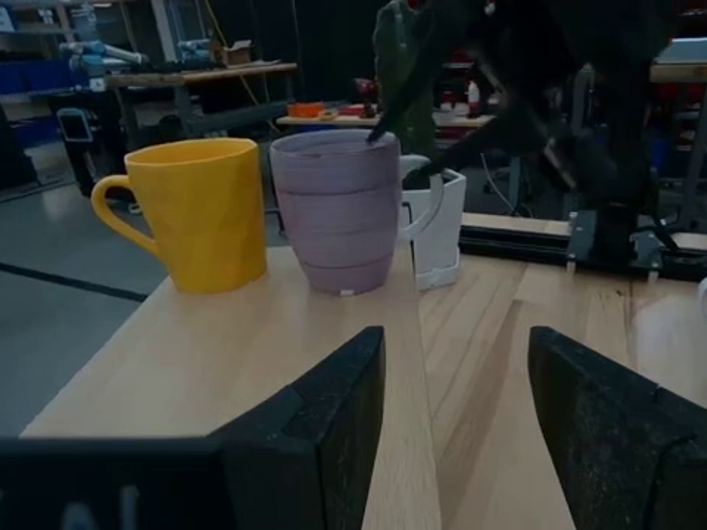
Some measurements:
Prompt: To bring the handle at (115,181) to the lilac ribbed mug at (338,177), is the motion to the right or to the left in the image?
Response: right

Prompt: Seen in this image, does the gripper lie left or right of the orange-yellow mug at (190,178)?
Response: right

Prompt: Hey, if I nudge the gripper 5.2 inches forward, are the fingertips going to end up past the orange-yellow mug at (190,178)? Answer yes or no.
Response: no

